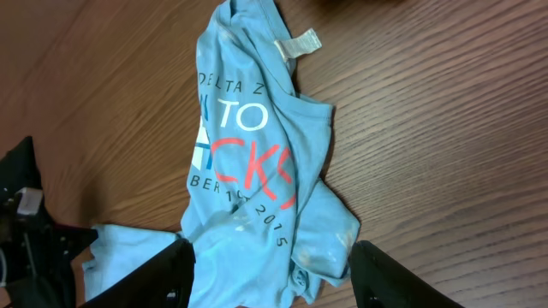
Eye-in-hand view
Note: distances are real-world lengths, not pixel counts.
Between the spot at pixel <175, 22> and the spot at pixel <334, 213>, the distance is 35.5cm.
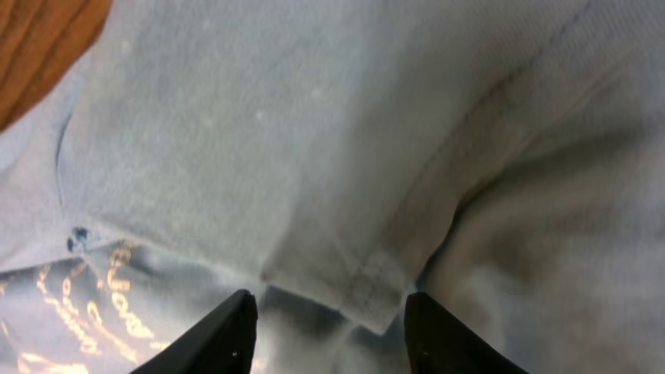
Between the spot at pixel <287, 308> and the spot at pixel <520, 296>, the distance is 7.1cm.
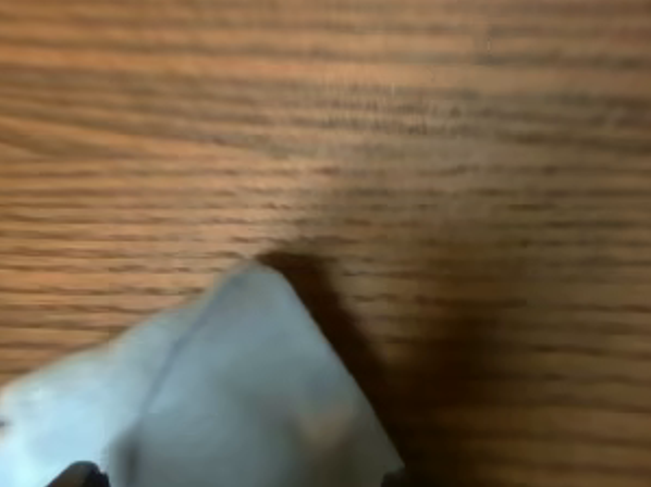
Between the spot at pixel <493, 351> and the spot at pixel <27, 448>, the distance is 8.7cm.
